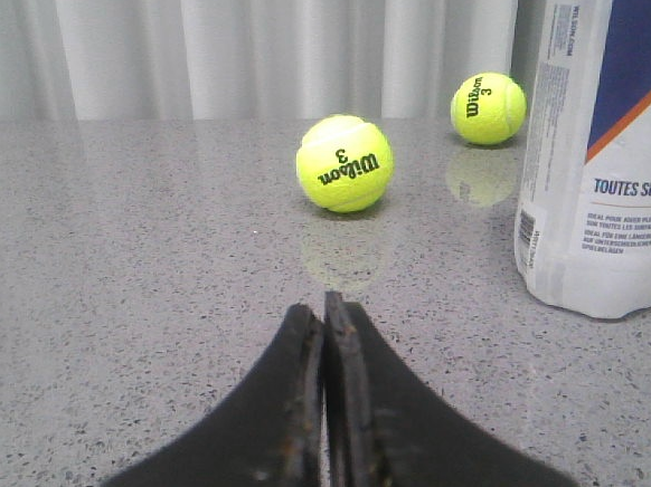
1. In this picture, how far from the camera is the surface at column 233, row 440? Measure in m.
0.069 m
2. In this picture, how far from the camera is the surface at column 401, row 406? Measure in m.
0.079 m
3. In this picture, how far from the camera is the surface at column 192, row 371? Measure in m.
0.242 m
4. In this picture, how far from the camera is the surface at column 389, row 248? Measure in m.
0.341 m
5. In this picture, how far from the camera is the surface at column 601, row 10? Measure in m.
0.213 m
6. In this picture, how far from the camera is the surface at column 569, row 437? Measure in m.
0.206 m
